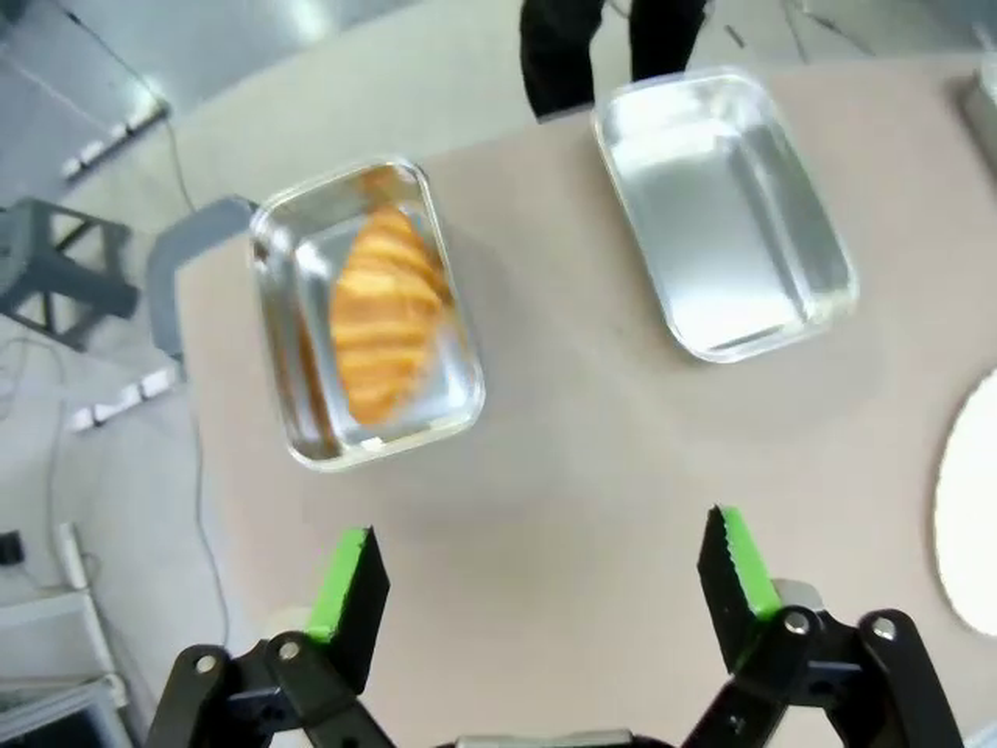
The bread is approximately 7 cm in width.
Looking through the camera, the white scalloped plate is about 31 cm away.
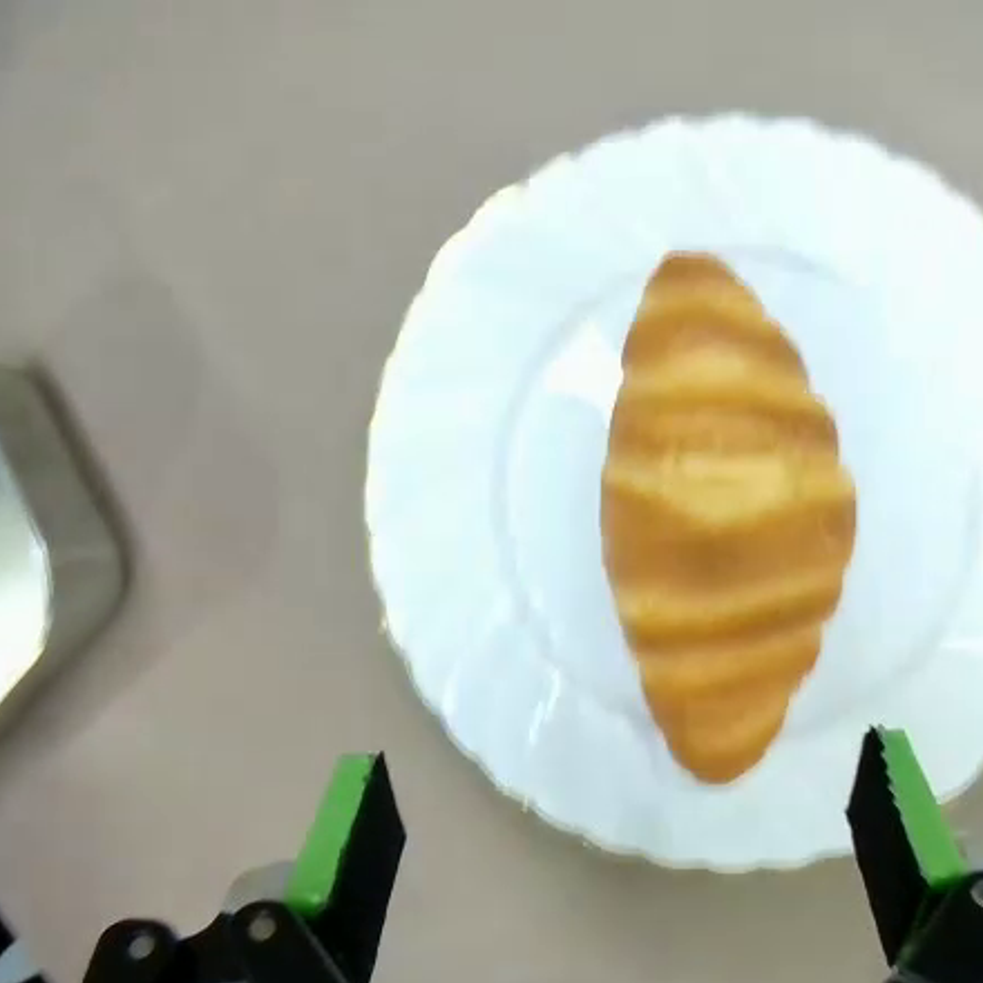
The croissant is approximately 7 cm in width.
Looking through the camera, the white plate is about 22 cm away.
